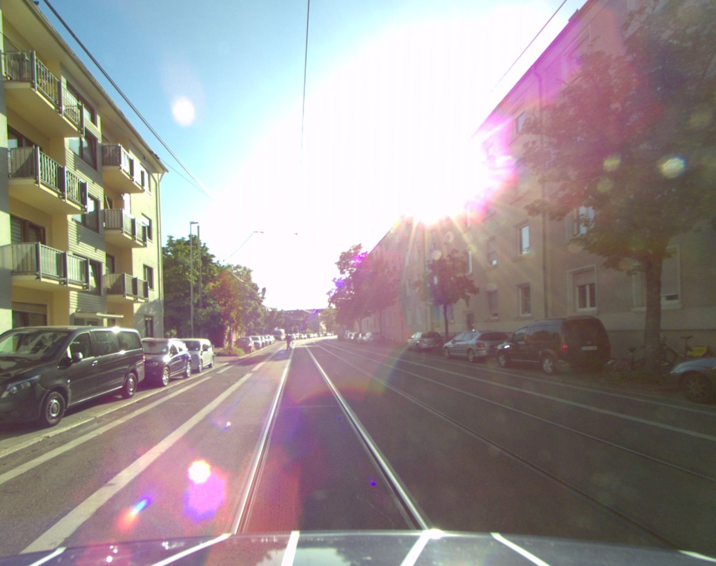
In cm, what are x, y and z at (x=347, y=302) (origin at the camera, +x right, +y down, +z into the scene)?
(-201, 297, 5775)

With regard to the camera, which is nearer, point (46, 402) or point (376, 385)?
point (46, 402)

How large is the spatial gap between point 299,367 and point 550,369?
33.3 ft

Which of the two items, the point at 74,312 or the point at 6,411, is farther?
the point at 74,312

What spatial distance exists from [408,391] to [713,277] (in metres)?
9.24

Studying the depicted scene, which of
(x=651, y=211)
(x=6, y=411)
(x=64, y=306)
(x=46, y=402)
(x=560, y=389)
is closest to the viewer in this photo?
(x=6, y=411)

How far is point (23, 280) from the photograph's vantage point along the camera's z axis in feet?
32.2

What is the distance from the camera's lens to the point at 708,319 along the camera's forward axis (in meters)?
12.9

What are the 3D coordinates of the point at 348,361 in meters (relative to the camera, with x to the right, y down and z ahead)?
(-0.65, 4.33, 21.22)

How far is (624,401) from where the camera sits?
10.0m

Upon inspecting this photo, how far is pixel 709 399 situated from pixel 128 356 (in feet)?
41.7

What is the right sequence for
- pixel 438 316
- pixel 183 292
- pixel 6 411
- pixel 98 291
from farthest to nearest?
pixel 438 316 → pixel 183 292 → pixel 98 291 → pixel 6 411

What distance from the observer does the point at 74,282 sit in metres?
11.8

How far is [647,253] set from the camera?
11167 mm

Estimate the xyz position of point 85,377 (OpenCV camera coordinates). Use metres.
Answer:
(-5.70, 1.93, 7.16)

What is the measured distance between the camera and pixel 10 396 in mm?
5444

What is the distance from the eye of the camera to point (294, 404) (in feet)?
28.5

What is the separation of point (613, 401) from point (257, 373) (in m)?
11.9

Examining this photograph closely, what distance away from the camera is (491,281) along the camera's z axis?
25454 mm

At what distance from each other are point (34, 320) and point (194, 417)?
911 centimetres

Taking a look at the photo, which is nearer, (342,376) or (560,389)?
(560,389)

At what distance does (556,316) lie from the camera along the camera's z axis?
19.5 m

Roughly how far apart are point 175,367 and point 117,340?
3936 mm
